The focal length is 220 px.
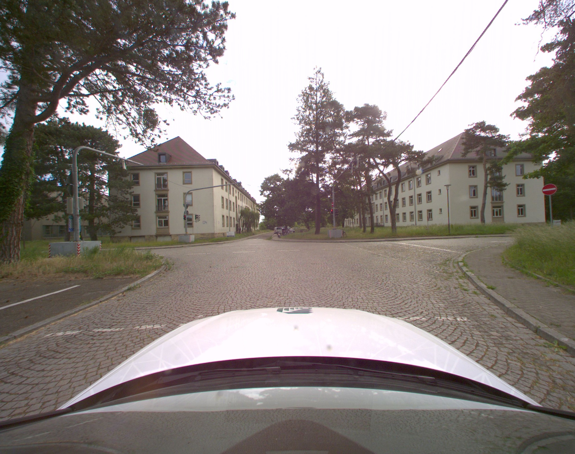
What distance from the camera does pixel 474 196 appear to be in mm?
36847

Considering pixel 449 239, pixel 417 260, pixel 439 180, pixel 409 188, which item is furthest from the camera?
pixel 409 188

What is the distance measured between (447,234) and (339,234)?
1131 cm

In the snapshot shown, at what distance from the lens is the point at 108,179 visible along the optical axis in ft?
103

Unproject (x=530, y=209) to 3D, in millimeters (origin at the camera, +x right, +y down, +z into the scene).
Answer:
(41327, -2844, 37150)

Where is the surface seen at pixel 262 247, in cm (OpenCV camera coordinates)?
(-233, 169, 1733)

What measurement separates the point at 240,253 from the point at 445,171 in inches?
1589

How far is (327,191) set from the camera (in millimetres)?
27071

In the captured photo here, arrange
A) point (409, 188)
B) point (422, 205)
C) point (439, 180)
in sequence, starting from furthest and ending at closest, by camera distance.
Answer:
point (409, 188), point (422, 205), point (439, 180)

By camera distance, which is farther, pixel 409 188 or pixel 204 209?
pixel 409 188

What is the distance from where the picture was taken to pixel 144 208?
34699 millimetres

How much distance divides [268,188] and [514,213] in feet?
144

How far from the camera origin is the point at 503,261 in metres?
7.64

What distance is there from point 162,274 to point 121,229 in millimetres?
35100

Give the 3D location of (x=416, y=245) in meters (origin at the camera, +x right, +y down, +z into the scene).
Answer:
(8.76, 1.37, 15.09)

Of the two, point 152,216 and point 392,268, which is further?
point 152,216

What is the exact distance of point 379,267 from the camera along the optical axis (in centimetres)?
781

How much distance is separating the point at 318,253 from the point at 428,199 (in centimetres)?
4003

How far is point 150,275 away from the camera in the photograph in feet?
23.4

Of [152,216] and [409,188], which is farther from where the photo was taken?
[409,188]

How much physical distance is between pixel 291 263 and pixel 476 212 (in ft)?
150

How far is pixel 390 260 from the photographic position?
9115mm

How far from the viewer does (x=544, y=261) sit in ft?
18.8
